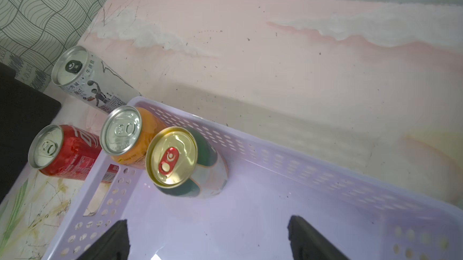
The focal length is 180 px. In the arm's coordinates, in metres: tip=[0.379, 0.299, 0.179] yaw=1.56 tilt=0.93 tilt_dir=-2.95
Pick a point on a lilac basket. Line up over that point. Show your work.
Lilac basket: pixel (216, 242)
Spot straight below the gripper: (240, 221)
Offset right in the picture ≈ -0.034 m
Offset up in the picture ≈ -0.022 m
Picture right, in the arm's axes = (cos(yaw), sin(yaw)) = (cos(1.56), sin(1.56)) = (0.011, 1.000)
Picture up, in the arm's axes = (-sin(yaw), cos(yaw)) = (-1.000, 0.011)
Move = offset right · picture right + offset up · picture up = -0.034 · (0.011, 1.000) + (-0.022) · (-1.000, 0.011) = (0.022, -0.034) m
Target = tip + move = (0.379, 0.299) + (0.022, -0.034) = (0.401, 0.265) m
Distance to move = √(0.022² + (-0.034)²) = 0.040 m
Lined up before moving (within 0.02 m)? 0.040 ≥ 0.02, so no
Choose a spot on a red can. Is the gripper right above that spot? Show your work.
Red can: pixel (64, 150)
Spot straight below the gripper: (240, 221)
Offset right in the picture ≈ -0.199 m
Offset up in the picture ≈ 0.073 m
Picture right, in the arm's axes = (cos(yaw), sin(yaw)) = (cos(1.56), sin(1.56)) = (0.011, 1.000)
Picture up, in the arm's axes = (-sin(yaw), cos(yaw)) = (-1.000, 0.011)
Move = offset right · picture right + offset up · picture up = -0.199 · (0.011, 1.000) + 0.073 · (-1.000, 0.011) = (-0.075, -0.198) m
Target = tip + move = (0.379, 0.299) + (-0.075, -0.198) = (0.304, 0.101) m
Distance to move = √((-0.075)² + (-0.198)²) = 0.212 m
Lined up (within 0.02 m)? 0.212 ≥ 0.02, so no
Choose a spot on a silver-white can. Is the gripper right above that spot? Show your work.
Silver-white can: pixel (82, 74)
Spot straight below the gripper: (240, 221)
Offset right in the picture ≈ -0.158 m
Offset up in the picture ≈ 0.144 m
Picture right, in the arm's axes = (cos(yaw), sin(yaw)) = (cos(1.56), sin(1.56)) = (0.011, 1.000)
Picture up, in the arm's axes = (-sin(yaw), cos(yaw)) = (-1.000, 0.011)
Move = offset right · picture right + offset up · picture up = -0.158 · (0.011, 1.000) + 0.144 · (-1.000, 0.011) = (-0.146, -0.156) m
Target = tip + move = (0.379, 0.299) + (-0.146, -0.156) = (0.233, 0.143) m
Distance to move = √((-0.146)² + (-0.156)²) = 0.214 m
Lined up (within 0.02 m)? 0.214 ≥ 0.02, so no
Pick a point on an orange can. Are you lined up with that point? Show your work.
Orange can: pixel (130, 127)
Spot straight below the gripper: (240, 221)
Offset right in the picture ≈ -0.100 m
Offset up in the picture ≈ 0.087 m
Picture right, in the arm's axes = (cos(yaw), sin(yaw)) = (cos(1.56), sin(1.56)) = (0.011, 1.000)
Picture up, in the arm's axes = (-sin(yaw), cos(yaw)) = (-1.000, 0.011)
Move = offset right · picture right + offset up · picture up = -0.100 · (0.011, 1.000) + 0.087 · (-1.000, 0.011) = (-0.088, -0.099) m
Target = tip + move = (0.379, 0.299) + (-0.088, -0.099) = (0.291, 0.200) m
Distance to move = √((-0.088)² + (-0.099)²) = 0.132 m
Lined up (within 0.02 m)? 0.132 ≥ 0.02, so no
